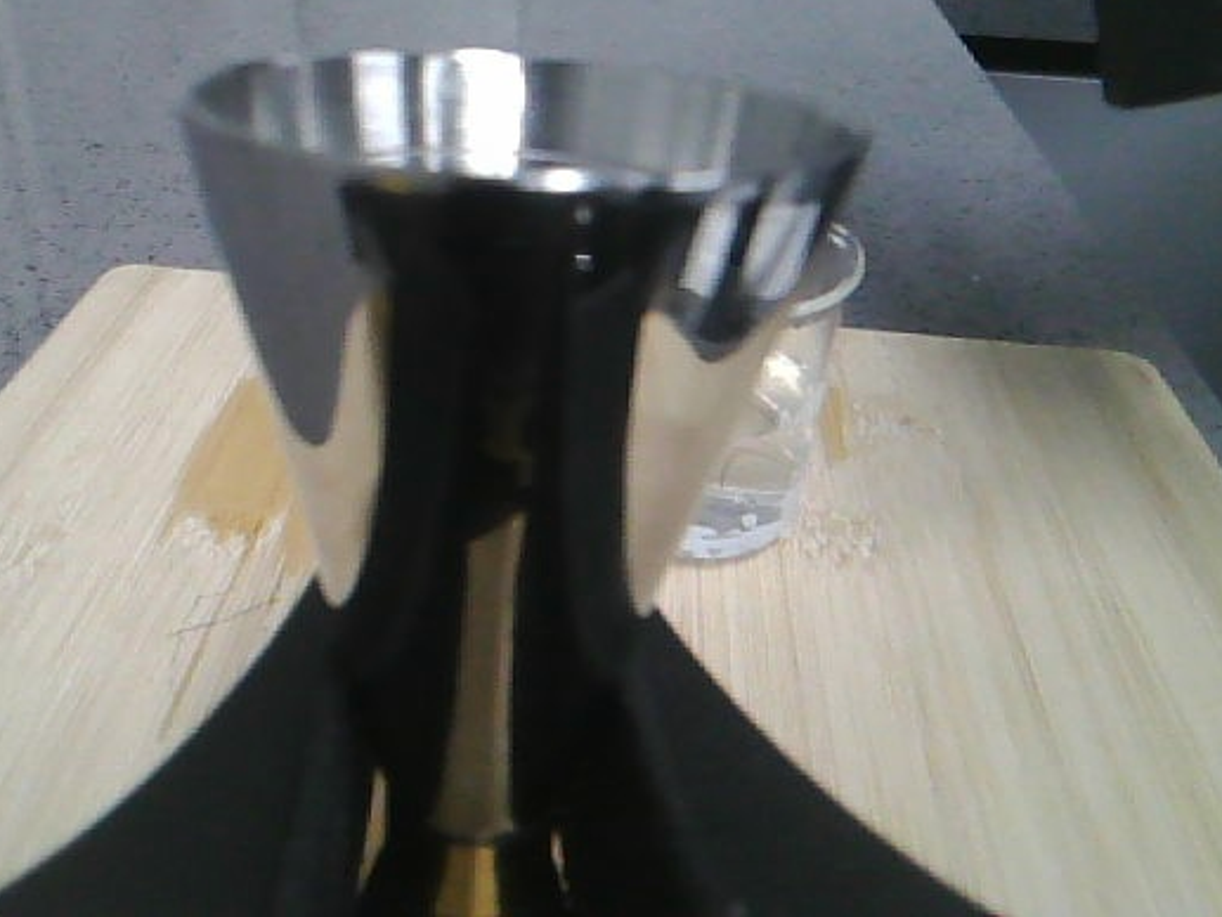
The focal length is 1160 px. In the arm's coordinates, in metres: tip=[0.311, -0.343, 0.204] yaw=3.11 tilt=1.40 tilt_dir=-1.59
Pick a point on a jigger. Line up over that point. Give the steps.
Jigger: at (514, 268)
Going straight down, the gripper lands at: (472, 633)
Offset right in the picture ≈ 0.003 m
Offset up in the picture ≈ -0.033 m (measured parallel to the ground, though from here the point appears above the landing spot)
Picture right, in the arm's axes = (cos(yaw), sin(yaw)) = (cos(3.11), sin(3.11)) = (-1.000, 0.032)
Picture up, in the arm's axes = (-sin(yaw), cos(yaw)) = (-0.032, -1.000)
Move = offset right × picture right + offset up × picture up = 0.003 × (-1.000, 0.032) + (-0.033) × (-0.032, -1.000) = (-0.002, 0.033) m
Target = tip + move = (0.311, -0.343) + (-0.002, 0.033) = (0.309, -0.310) m
Length of the move = √((-0.002)² + 0.033²) = 0.033 m
Lined up before moving (within 0.02 m)? 0.033 ≥ 0.02, so no
